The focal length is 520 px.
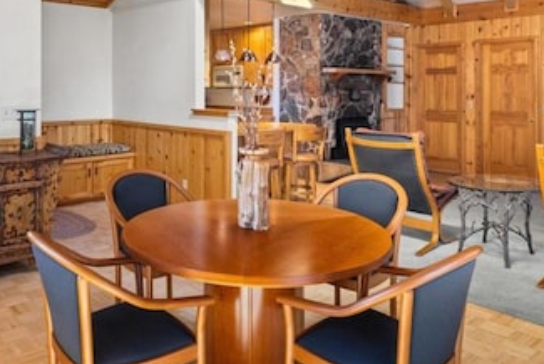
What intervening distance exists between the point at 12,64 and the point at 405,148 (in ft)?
10.3

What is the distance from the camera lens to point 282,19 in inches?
284

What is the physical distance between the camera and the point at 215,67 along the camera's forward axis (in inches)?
331

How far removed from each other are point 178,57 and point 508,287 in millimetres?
3746

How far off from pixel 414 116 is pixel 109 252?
19.6 ft

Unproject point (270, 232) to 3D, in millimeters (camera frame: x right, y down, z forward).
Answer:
(-12, 201, 2209)

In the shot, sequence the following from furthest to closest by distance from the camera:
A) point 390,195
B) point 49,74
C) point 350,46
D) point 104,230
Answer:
point 350,46 → point 49,74 → point 104,230 → point 390,195

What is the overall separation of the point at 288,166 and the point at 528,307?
2690 mm

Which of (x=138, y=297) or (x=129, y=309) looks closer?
(x=138, y=297)

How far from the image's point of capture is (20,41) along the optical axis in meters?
3.88

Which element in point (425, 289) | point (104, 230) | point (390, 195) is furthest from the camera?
point (104, 230)

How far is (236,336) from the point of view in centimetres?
211

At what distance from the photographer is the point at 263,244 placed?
2049mm

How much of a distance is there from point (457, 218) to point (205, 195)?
99.3 inches

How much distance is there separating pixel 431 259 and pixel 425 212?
42 cm

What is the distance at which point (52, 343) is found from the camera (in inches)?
75.0

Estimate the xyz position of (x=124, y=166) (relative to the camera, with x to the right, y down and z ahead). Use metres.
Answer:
(-1.79, -0.19, 6.19)

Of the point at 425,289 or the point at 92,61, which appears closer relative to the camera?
the point at 425,289

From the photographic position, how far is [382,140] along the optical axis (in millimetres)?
4214

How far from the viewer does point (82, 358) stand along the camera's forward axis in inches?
65.7

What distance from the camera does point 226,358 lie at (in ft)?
7.02

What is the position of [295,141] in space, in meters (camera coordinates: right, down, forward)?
(0.23, -0.43, 5.37)

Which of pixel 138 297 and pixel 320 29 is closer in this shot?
pixel 138 297
